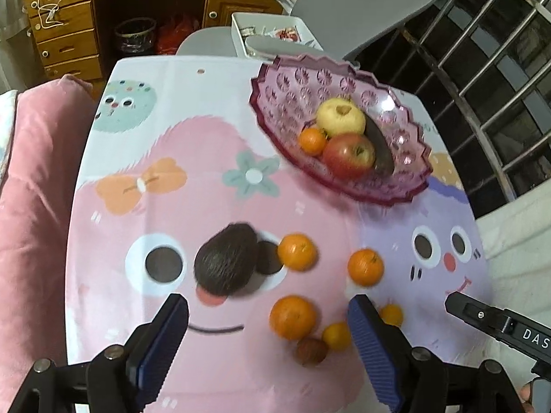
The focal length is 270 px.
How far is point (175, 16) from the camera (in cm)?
104.3
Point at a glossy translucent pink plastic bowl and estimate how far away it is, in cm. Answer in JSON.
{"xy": [289, 88], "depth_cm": 36.5}
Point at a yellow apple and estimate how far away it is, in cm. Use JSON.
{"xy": [337, 117], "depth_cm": 33.4}
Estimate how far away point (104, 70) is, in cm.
101.1
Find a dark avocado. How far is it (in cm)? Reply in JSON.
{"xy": [225, 263], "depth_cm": 23.4}
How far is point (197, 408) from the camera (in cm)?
22.5
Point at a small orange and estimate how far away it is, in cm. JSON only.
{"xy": [293, 316], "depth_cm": 24.8}
